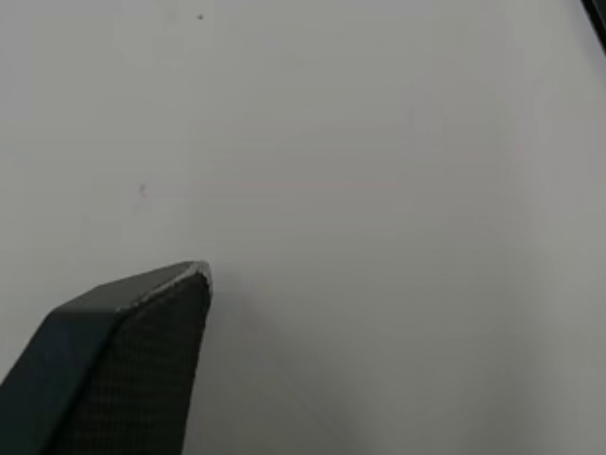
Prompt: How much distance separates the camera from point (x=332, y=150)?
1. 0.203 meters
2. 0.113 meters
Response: 2.

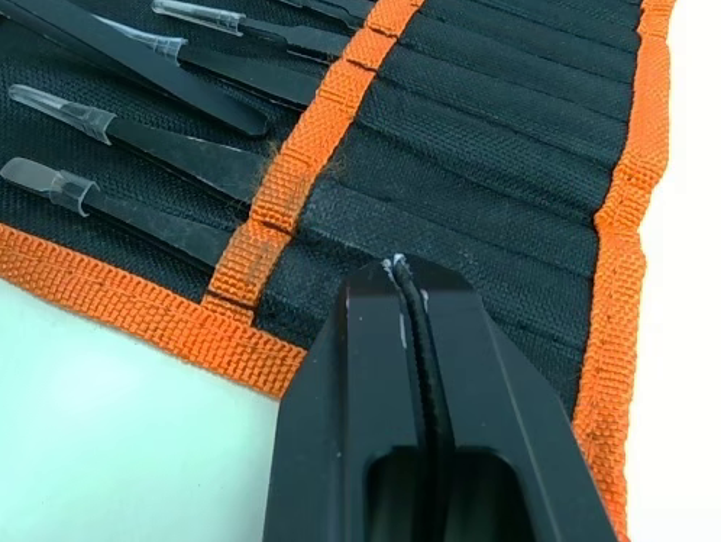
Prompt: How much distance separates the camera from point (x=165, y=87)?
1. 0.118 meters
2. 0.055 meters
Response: 1.

